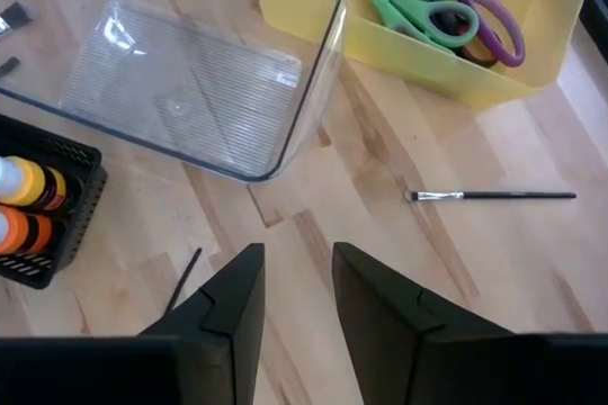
If the matt black plastic basket at column 7, row 136 slid sideways at a constant speed, which way, right or left, would get it out of the photo later?
Right
Suppose someone pokes the yellow plastic bin at column 482, row 88 so it slides right in the picture; does it go toward the centre or away from the centre of the frame?
Away from the centre
